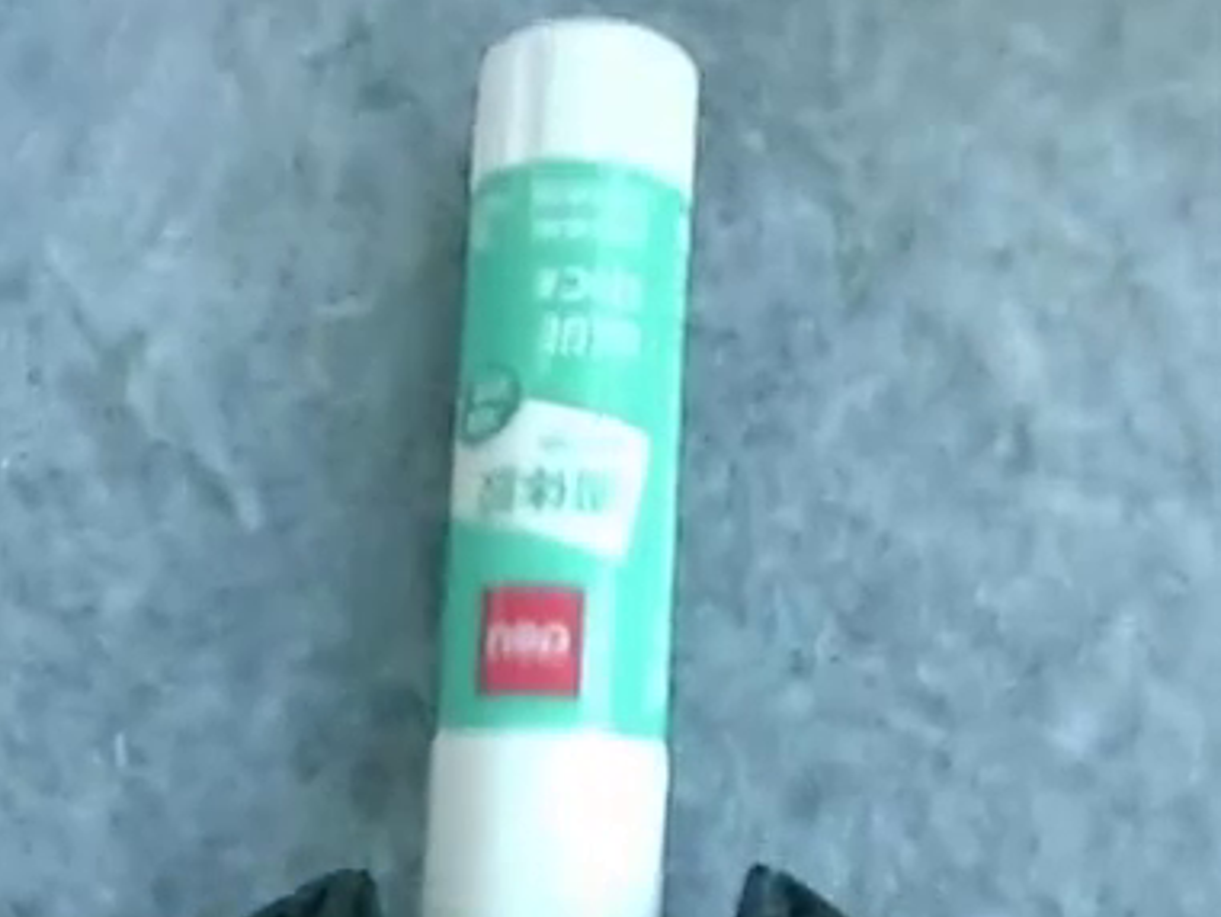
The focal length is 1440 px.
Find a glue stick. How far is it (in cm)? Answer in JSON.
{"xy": [552, 735], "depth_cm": 11.2}
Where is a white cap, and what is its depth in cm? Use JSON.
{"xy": [594, 91], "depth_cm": 11.9}
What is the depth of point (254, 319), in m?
0.14
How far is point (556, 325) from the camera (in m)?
0.12
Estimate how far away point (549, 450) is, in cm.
11.5
